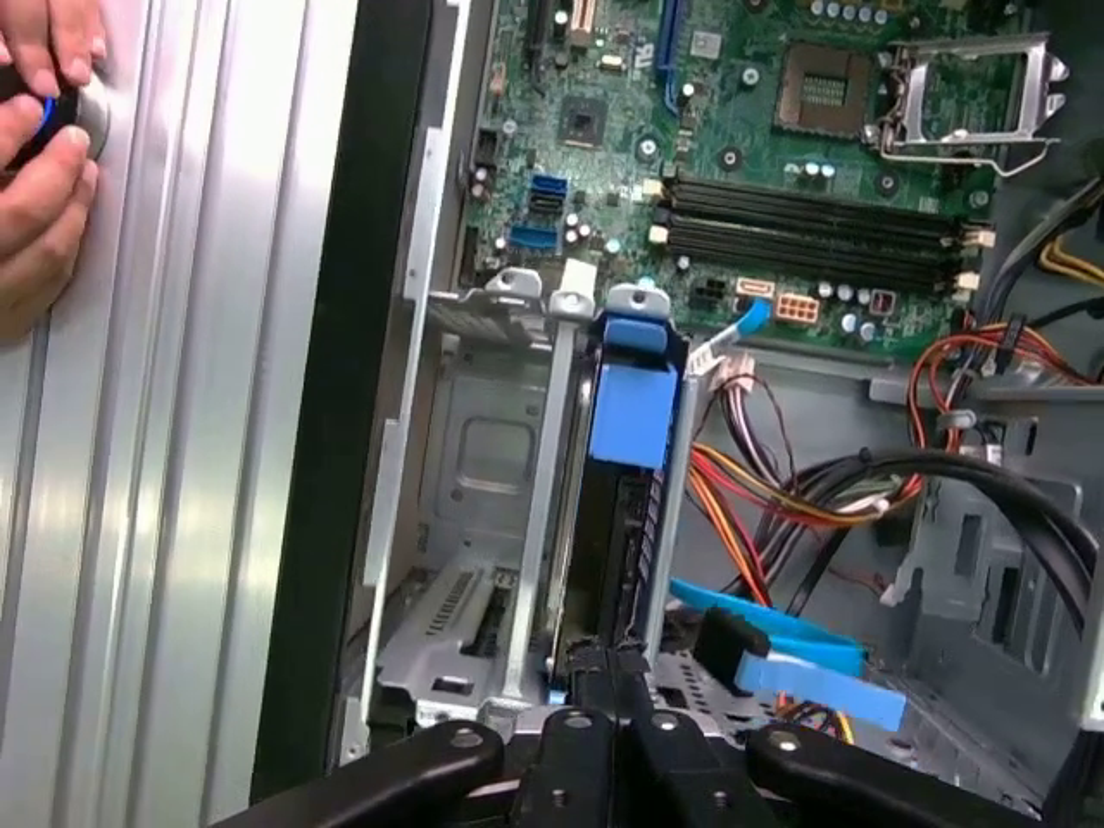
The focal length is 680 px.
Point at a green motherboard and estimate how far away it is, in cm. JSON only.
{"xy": [583, 112], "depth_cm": 32.1}
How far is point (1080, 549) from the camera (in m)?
0.22
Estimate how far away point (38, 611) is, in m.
0.35
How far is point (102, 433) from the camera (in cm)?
35.1
